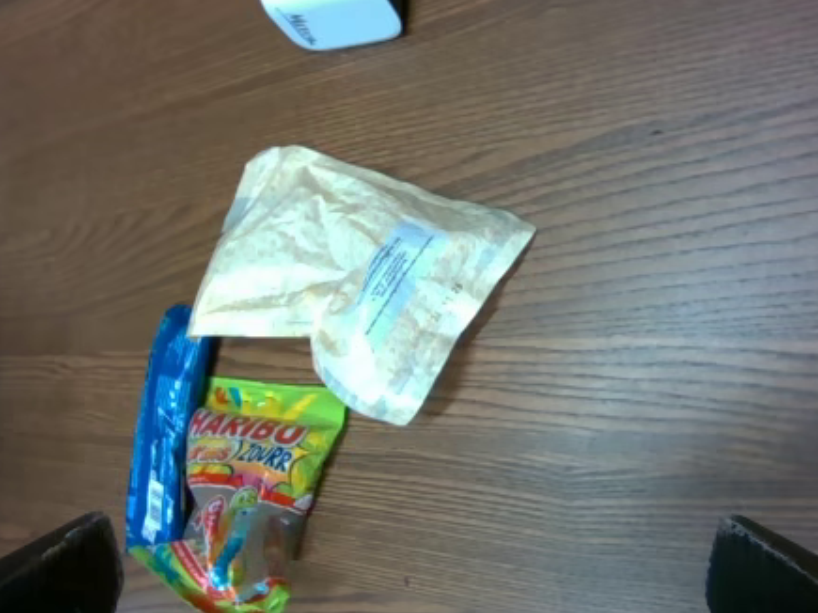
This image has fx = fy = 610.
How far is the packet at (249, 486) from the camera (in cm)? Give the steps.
True size ~ 15.3 cm
Opposite edges: (195, 607), (295, 386)
Size in pixels = sqrt((295 - 195)**2 + (607 - 386)**2) = 243 px
Distance = focal length * true size / size in pixels = 610 * 15.3 / 243 = 38.4 cm
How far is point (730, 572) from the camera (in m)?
0.09
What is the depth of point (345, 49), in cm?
44.0
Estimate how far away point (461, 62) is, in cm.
39.8
